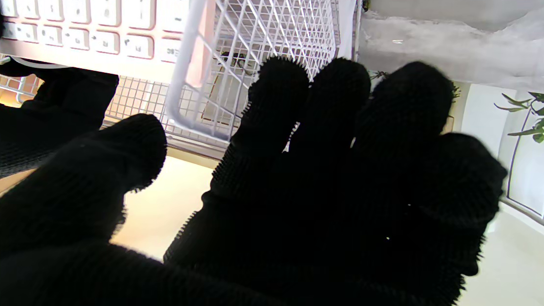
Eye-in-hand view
**Question:** Of point (123, 169) and point (80, 109), is the latter farther from the camera? Return JSON.
**Answer:** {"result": true}

**Question:** I need the actual distance from point (41, 145) to point (406, 5), not the on-screen one. Report lengths in mm. Return JSON.
**Answer:** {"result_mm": 309}

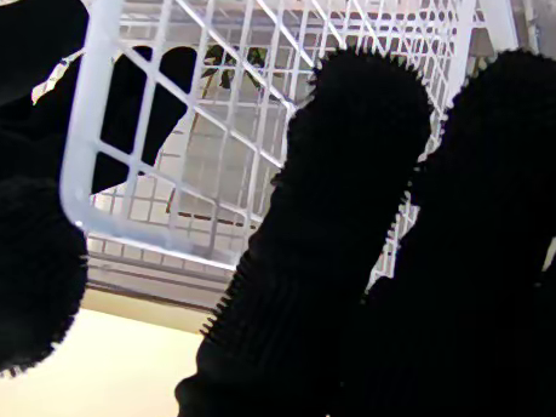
**Question:** Of point (47, 370) and point (23, 67), is the latter farther from the camera? Return JSON.
**Answer:** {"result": false}

**Question:** I need the actual distance from point (35, 52) to point (47, 370), not the on-screen one. Report lengths in mm. Return JSON.
**Answer:** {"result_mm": 435}

